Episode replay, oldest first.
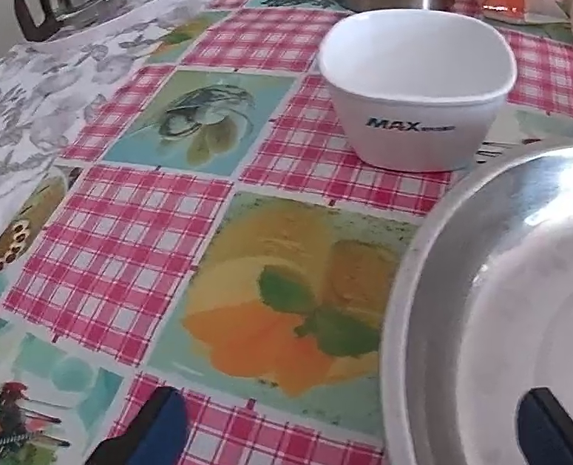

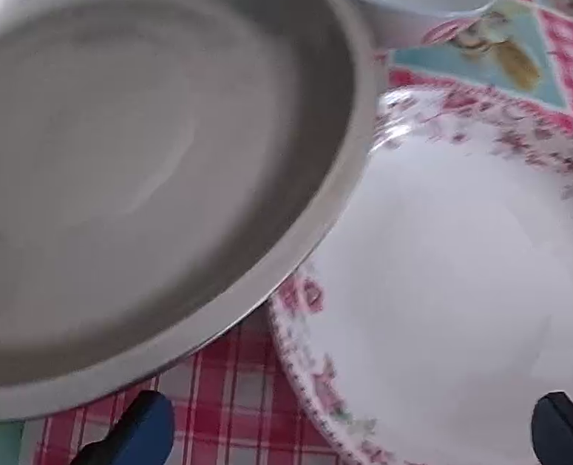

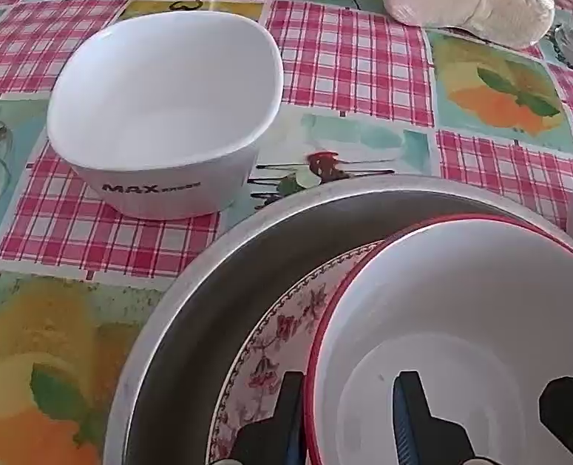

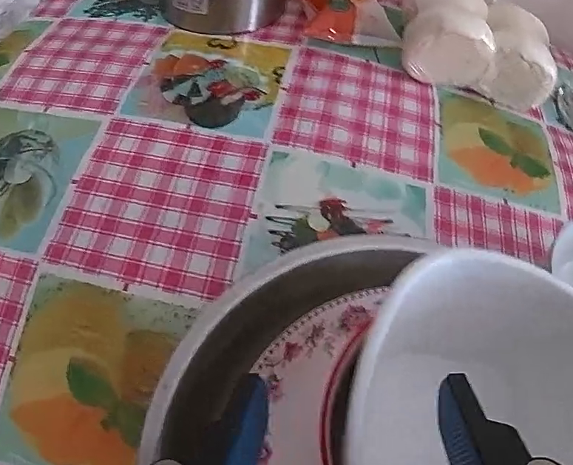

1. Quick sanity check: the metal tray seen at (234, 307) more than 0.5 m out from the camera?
No
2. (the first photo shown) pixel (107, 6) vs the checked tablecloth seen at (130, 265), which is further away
Pixel (107, 6)
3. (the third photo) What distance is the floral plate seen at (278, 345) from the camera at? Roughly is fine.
0.15 m
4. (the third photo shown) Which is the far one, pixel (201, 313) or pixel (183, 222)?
Pixel (183, 222)
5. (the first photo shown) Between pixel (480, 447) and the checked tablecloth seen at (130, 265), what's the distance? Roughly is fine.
0.20 m
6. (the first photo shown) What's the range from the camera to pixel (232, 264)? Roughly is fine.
0.24 m
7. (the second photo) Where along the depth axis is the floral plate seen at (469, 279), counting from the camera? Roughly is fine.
0.17 m
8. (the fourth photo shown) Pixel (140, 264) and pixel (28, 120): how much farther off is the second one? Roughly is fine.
0.05 m
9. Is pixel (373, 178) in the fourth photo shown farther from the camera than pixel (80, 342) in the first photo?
Yes
